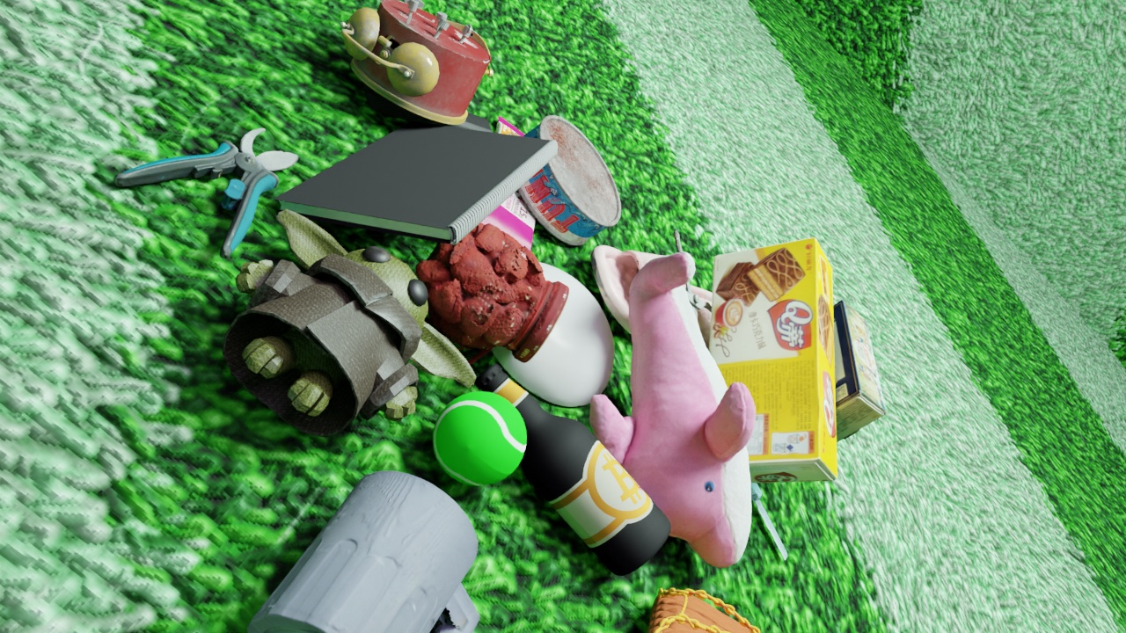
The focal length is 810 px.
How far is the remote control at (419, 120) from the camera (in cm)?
79.1
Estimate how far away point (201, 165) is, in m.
0.558
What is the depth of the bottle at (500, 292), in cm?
62.5
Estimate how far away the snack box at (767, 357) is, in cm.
78.4
